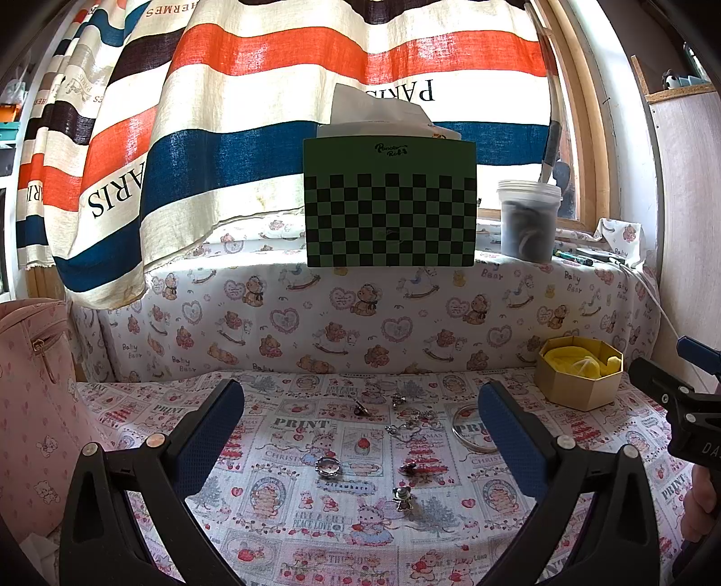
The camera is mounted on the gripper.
How far away does the point at [255, 432] sit from the point where this was shot? Use a full sentence. The range from the camera to the point at [255, 432] is 224 millimetres.
The point at [462, 163] and the point at [478, 463]: which one is nearer to the camera? Use a full sentence. Comparing how far the point at [462, 163] and the point at [478, 463] are from the camera, the nearer is the point at [478, 463].
Now find how far the point at [549, 420] is from the point at [255, 432]. Use a full sentence. The straight-line distance between the point at [255, 432] and the point at [549, 420] is 293 millimetres.
what is distance of the point at [212, 134] to the camera
Use a full sentence. From the viewpoint of this photo, the point at [212, 134] is 214 millimetres away.
